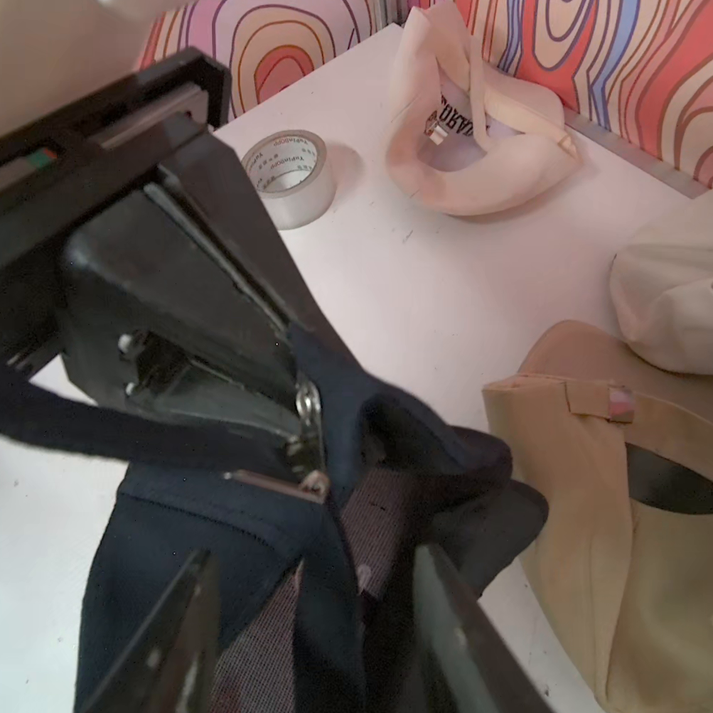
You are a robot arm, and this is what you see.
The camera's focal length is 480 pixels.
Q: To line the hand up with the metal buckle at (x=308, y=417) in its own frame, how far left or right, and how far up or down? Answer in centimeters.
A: left 0.3 centimeters / up 2.5 centimeters
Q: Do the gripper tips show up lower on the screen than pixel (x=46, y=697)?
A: no
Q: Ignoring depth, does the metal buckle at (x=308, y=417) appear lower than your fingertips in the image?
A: no
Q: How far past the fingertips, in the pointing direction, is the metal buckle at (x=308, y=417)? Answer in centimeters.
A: approx. 1.4 centimeters
